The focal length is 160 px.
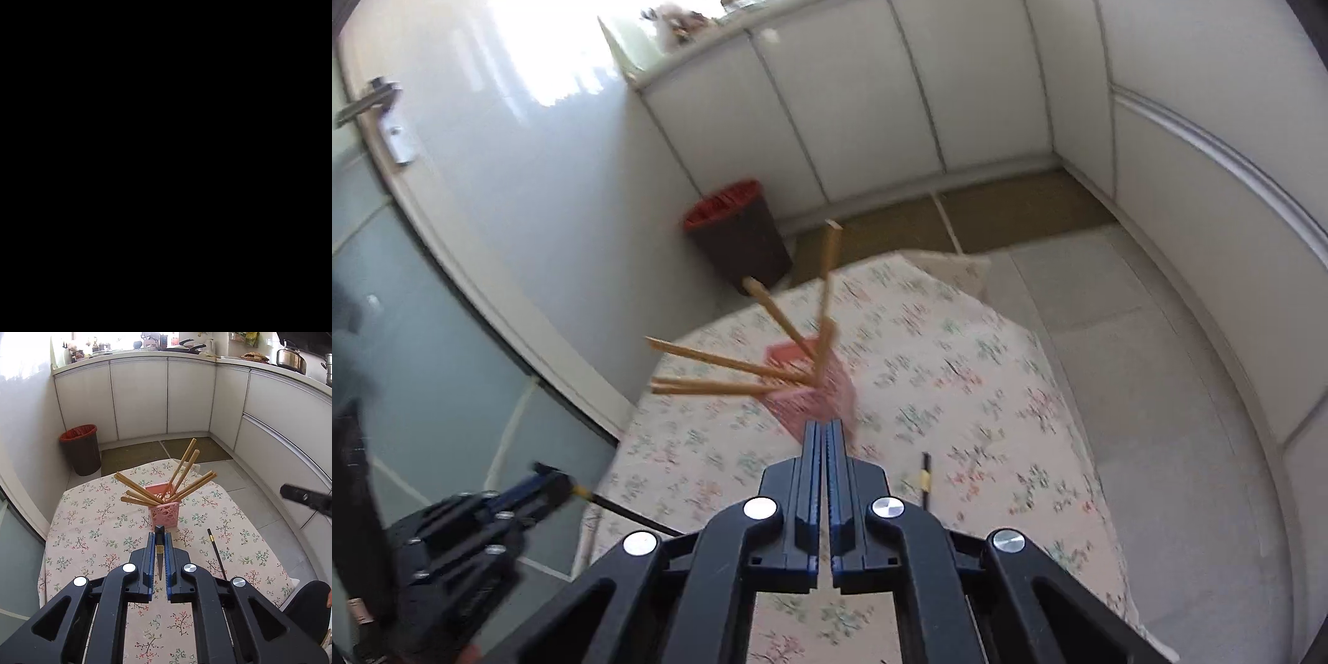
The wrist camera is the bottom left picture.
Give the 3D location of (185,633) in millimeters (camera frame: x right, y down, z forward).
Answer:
(43, 281, 235)

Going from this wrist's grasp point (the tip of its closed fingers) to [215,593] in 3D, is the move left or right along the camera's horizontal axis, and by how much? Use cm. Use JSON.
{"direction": "right", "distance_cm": 2.8}

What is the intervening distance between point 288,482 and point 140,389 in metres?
1.107

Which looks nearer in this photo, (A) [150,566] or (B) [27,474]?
(A) [150,566]

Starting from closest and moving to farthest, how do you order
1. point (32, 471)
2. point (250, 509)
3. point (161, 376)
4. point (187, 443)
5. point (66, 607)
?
point (66, 607) → point (32, 471) → point (250, 509) → point (161, 376) → point (187, 443)

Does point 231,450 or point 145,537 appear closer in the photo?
point 145,537

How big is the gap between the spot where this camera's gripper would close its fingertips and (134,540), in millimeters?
284

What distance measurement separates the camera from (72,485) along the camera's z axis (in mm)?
924

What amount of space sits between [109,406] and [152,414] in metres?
0.335

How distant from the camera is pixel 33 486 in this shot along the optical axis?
0.502m

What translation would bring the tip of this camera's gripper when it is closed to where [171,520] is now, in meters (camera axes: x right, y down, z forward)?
(0.019, 0.021, 0.271)

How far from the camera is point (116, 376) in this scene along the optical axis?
789 mm

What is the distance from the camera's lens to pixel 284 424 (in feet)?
1.870

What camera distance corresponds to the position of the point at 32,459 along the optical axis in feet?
1.633

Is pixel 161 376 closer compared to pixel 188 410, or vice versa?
pixel 161 376

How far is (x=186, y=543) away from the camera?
1.286 ft

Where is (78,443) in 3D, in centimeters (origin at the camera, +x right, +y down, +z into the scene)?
(-52.1, -32.5, 79.7)

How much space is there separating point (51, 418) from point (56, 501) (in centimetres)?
52.0

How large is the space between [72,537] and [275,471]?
994 mm

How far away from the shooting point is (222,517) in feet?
1.472

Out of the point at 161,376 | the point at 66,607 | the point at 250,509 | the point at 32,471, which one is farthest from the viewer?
the point at 161,376

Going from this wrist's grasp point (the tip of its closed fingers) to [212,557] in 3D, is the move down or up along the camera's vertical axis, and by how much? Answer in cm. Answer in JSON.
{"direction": "down", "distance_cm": 11.2}

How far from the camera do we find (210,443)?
1.308 metres

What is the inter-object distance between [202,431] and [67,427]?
1142 millimetres

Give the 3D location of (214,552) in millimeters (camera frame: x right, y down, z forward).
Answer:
(125, 136, 373)

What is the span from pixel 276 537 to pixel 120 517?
77.6 cm

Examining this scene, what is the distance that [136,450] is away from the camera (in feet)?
3.904
